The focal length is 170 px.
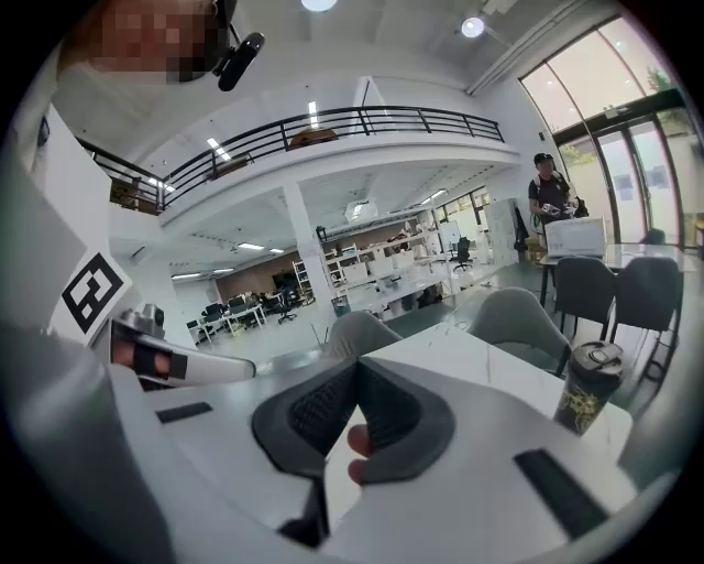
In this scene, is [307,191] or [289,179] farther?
[307,191]

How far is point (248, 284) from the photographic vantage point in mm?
5977

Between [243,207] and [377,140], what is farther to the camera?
[243,207]

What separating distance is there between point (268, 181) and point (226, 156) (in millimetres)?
1319

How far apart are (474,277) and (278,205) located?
15.196 ft

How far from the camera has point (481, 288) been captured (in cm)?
250.5

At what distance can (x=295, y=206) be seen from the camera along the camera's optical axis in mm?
2080

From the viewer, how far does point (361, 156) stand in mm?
2098

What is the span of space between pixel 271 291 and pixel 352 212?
522.8 cm

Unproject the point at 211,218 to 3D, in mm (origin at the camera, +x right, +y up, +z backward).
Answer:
(-2314, 955, -2089)

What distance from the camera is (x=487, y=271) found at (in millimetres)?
3602

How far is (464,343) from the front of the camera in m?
0.48

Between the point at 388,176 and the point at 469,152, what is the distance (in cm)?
167.4

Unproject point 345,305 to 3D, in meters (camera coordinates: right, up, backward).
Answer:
(-0.133, -0.357, -2.143)

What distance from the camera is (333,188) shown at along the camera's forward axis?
10.249 ft

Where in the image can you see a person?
(547, 190)

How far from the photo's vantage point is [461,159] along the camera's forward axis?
2324 mm
